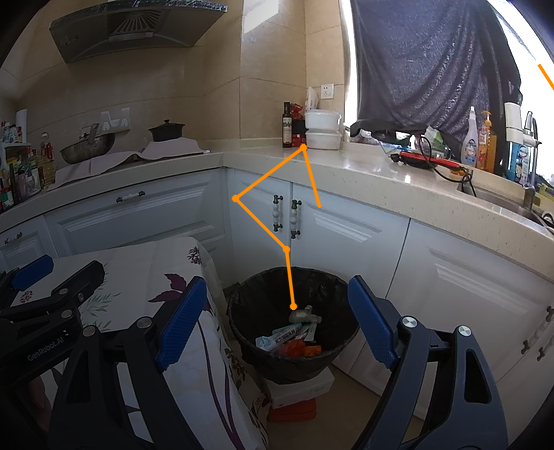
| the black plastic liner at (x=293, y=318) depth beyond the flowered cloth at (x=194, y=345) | 27 cm |
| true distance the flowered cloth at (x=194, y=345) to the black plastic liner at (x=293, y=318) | 32 cm |
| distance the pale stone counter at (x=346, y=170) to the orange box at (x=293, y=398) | 61 cm |
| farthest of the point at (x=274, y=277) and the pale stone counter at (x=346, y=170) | the point at (x=274, y=277) |
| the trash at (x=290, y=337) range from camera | 46 cm |
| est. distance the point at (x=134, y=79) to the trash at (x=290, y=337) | 148 cm |
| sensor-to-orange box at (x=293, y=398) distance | 45 cm |
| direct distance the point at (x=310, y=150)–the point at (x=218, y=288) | 67 cm |
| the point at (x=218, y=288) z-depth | 64 cm |
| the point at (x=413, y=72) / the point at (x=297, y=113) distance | 64 cm |
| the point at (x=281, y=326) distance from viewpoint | 50 cm |
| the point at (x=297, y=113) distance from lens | 97 cm |
